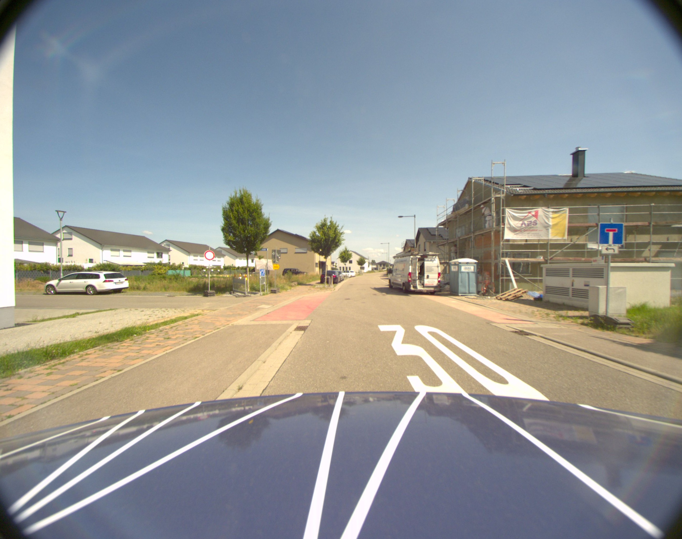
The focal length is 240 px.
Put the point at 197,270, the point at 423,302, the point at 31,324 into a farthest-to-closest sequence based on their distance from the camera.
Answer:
the point at 197,270
the point at 423,302
the point at 31,324

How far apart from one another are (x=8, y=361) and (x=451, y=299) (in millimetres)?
15561

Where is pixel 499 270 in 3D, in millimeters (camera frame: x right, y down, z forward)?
(10368, -131, 15798)

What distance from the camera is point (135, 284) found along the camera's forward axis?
56.9 ft

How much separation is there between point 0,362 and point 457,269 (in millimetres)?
16395

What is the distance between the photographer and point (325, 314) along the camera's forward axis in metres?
9.08

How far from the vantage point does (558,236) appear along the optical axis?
13.4 metres

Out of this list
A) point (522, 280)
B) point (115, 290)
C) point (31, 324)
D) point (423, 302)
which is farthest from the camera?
point (115, 290)

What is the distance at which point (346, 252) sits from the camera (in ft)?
150

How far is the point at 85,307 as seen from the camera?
10.7m

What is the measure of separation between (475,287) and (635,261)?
8.52m

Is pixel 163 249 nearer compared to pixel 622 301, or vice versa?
pixel 622 301

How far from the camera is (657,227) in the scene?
1313 centimetres

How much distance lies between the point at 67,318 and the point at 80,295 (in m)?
10.5

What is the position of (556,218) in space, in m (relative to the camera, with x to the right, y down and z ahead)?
(11.96, -3.01, 13.40)

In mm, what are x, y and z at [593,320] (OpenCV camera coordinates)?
(7876, 1510, 7499)

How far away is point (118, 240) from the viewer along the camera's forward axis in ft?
151

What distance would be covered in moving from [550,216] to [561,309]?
252 inches

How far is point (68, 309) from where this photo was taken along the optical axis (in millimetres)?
10265

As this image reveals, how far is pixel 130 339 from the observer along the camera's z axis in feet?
18.0

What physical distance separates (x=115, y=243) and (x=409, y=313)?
56.7 meters

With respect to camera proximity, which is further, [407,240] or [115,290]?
[407,240]

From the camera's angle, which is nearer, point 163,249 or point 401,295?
point 401,295
